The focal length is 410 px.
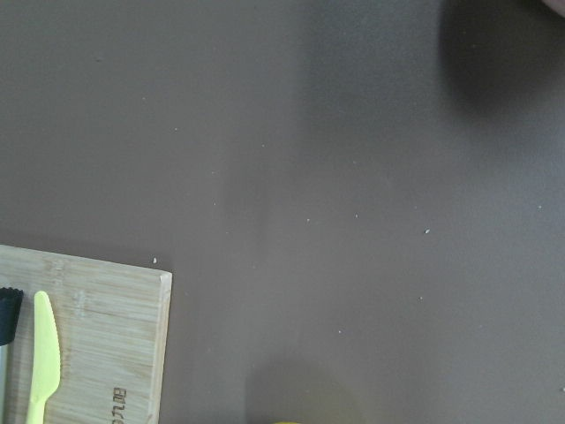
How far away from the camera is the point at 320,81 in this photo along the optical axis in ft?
0.921

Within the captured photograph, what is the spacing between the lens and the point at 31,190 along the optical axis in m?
0.328

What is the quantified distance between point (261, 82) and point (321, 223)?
0.108 metres

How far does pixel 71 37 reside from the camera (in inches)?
12.62

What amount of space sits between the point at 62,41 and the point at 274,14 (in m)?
0.173

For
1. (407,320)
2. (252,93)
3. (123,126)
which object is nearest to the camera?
(407,320)

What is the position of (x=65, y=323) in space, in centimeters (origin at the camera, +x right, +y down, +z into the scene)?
(-16.1, 8.4, 30.1)

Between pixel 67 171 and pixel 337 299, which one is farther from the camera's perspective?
pixel 67 171

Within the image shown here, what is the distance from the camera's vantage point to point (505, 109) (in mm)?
257

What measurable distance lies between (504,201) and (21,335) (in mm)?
355

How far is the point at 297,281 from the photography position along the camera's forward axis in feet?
0.933

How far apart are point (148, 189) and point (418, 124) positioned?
0.198 metres

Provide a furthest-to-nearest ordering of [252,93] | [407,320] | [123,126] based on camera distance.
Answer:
[123,126] → [252,93] → [407,320]

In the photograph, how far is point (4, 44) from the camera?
0.333 meters

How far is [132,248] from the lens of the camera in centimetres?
31.0

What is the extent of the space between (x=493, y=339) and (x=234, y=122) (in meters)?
0.225

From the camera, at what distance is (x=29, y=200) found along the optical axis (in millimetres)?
328

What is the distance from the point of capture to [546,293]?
0.830 ft

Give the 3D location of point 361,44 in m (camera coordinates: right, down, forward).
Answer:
(0.052, -0.112, 0.275)

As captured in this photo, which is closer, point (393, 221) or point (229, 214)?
point (393, 221)

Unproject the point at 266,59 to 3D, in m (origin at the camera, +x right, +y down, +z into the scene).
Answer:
(-0.012, -0.107, 0.288)

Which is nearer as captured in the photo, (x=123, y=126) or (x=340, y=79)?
(x=340, y=79)

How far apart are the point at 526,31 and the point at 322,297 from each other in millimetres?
215
